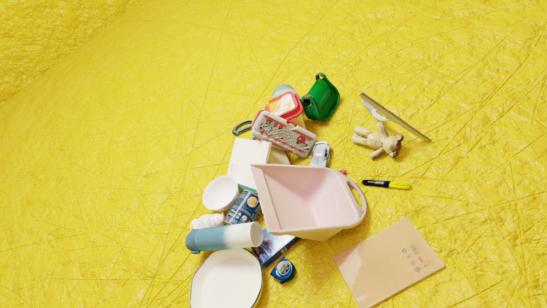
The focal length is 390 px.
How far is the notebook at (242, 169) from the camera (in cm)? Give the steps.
Edge pixels: (254, 140), (241, 188)
True span across the line of sight ≈ 15.0 cm
Span in pixels = √((254 - 241)² + (188 - 140)²) = 50 px
Distance = focal length × true span / span in pixels = 390 × 15.0 / 50 = 117.0 cm
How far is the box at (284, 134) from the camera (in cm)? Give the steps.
Edge pixels: (254, 121), (312, 147)
True span across the line of sight ≈ 18.9 cm
Span in pixels = √((312 - 254)² + (147 - 121)²) = 64 px
Distance = focal length × true span / span in pixels = 390 × 18.9 / 64 = 115.2 cm
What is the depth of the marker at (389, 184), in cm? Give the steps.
Edge pixels: (362, 182), (410, 186)
True span across the line of sight ≈ 12.6 cm
Span in pixels = √((410 - 362)² + (186 - 182)²) = 48 px
Distance = focal length × true span / span in pixels = 390 × 12.6 / 48 = 102.4 cm
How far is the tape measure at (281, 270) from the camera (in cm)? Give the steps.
Edge pixels: (291, 262), (277, 280)
True span across the line of sight ≈ 5.6 cm
Span in pixels = √((291 - 277)² + (280 - 262)²) = 23 px
Distance = focal length × true span / span in pixels = 390 × 5.6 / 23 = 95.0 cm
